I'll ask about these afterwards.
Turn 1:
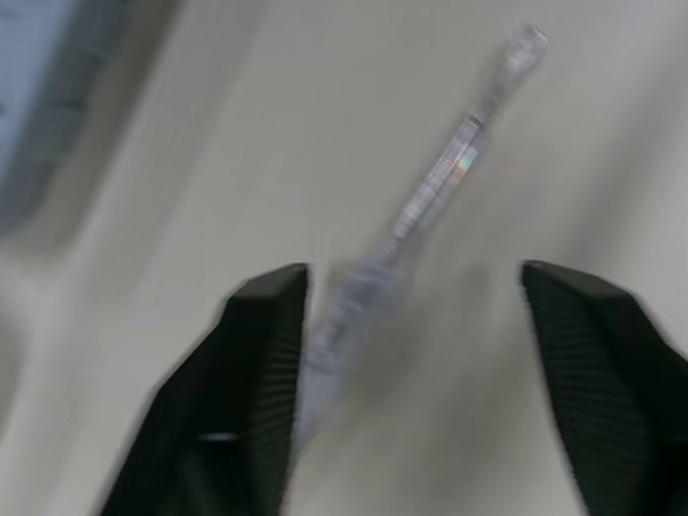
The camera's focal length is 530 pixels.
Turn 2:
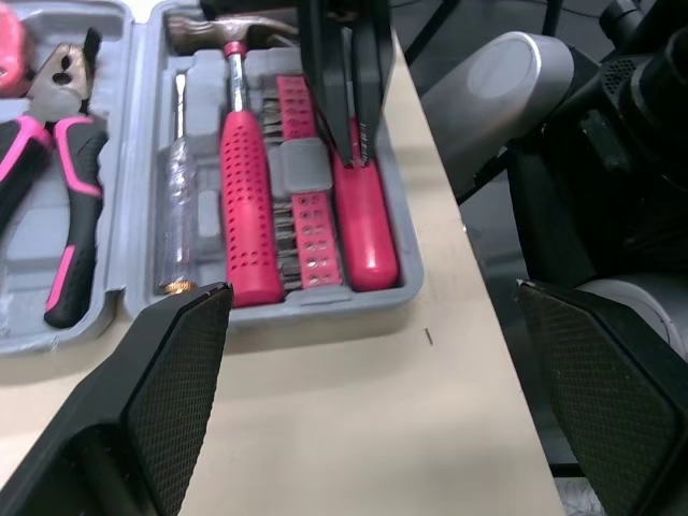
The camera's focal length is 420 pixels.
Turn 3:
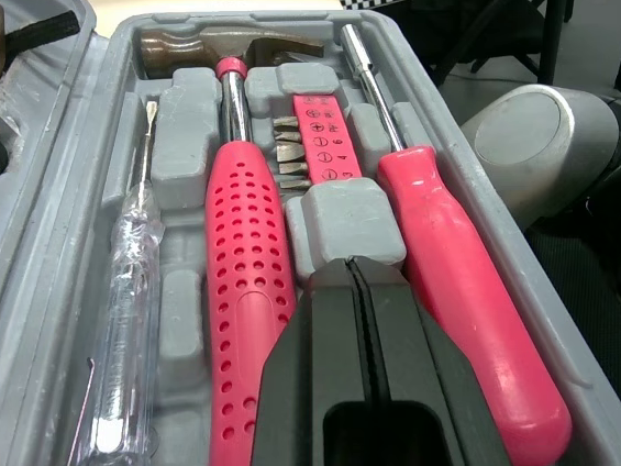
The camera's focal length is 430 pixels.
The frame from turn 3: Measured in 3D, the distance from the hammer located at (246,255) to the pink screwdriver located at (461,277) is 5.0 centimetres.
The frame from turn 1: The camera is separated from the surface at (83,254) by 11.9 centimetres.
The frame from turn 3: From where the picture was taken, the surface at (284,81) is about 15.2 centimetres away.
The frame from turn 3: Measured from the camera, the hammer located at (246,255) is 10.4 centimetres away.
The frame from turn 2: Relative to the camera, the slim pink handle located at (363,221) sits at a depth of 17.8 centimetres.
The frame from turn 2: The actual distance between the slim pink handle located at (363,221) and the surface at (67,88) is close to 15.7 centimetres.
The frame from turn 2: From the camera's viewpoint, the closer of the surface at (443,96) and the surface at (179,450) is the surface at (179,450).
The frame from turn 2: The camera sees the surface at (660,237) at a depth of 27.4 centimetres.
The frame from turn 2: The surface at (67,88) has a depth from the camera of 20.0 centimetres.
